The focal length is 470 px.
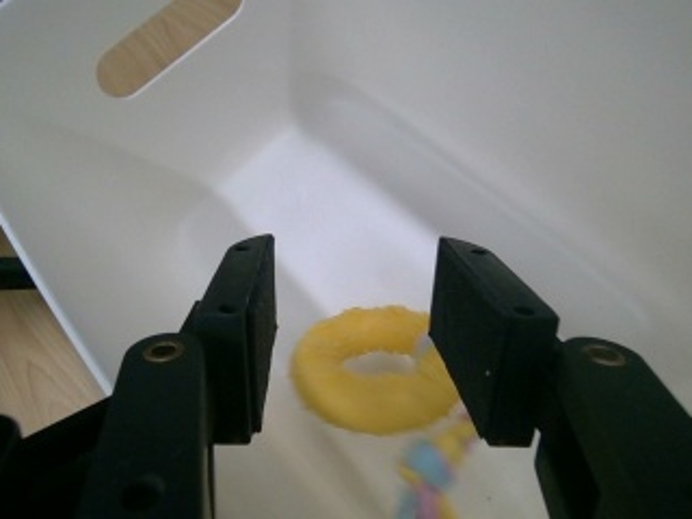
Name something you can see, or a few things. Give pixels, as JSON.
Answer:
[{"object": "yellow ring", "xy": [377, 370]}]

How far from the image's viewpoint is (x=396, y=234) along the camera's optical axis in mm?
263

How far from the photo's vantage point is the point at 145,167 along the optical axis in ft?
0.79

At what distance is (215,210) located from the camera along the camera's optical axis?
0.921 ft

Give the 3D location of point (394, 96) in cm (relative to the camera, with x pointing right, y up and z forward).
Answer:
(2.8, 9.6, 27.7)

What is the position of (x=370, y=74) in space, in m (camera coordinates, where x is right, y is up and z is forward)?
(0.014, 0.109, 0.278)

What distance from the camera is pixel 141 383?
0.06 m

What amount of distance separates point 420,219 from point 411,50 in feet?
0.29

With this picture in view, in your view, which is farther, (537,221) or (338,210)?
(338,210)

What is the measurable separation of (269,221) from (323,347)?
9.1 cm

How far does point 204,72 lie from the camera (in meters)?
0.23

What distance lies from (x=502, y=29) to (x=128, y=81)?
0.27m

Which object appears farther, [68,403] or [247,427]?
[68,403]

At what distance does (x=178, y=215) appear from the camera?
0.894 feet

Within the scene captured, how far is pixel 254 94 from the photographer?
0.872 ft

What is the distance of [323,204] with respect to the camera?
277mm

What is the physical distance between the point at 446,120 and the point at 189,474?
24.6 cm

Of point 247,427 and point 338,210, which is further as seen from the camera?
point 338,210
